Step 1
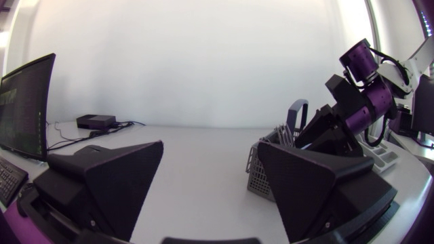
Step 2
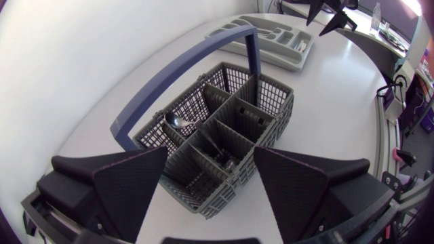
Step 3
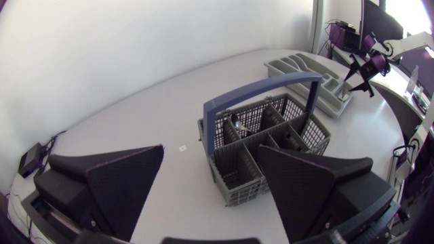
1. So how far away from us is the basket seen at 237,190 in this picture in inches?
7.3 inches
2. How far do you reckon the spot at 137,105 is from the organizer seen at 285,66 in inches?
24.3 inches
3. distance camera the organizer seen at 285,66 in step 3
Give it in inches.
22.6 inches
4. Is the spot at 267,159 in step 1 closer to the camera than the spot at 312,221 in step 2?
No
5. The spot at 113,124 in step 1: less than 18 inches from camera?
No
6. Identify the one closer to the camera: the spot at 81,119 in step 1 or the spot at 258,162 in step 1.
The spot at 258,162 in step 1
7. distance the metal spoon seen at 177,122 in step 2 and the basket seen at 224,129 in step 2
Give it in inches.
2.9 inches
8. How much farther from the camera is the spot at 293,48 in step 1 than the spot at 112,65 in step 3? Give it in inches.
9.1 inches
